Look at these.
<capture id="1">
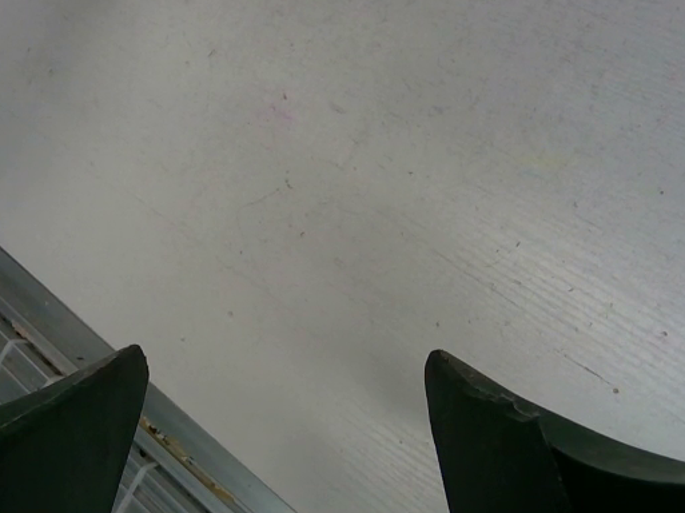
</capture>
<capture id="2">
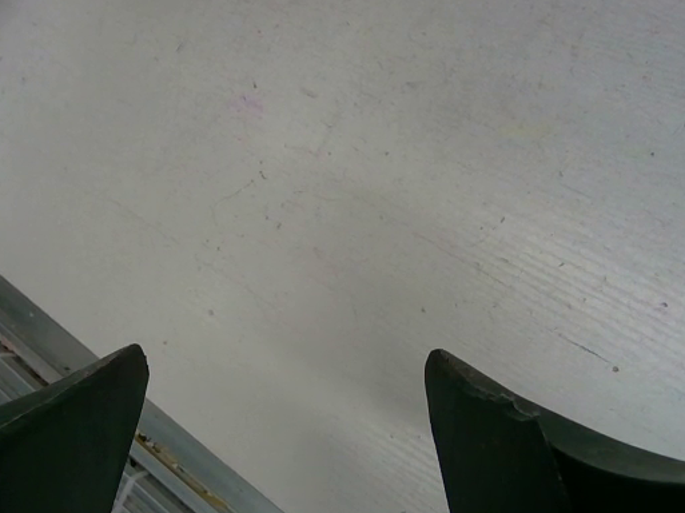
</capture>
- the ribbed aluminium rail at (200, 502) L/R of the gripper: left
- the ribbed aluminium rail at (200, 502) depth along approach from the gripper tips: 0.02 meters
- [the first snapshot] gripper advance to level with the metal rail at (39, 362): 0.12 meters
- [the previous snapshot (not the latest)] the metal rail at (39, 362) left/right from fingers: left 0.19 meters
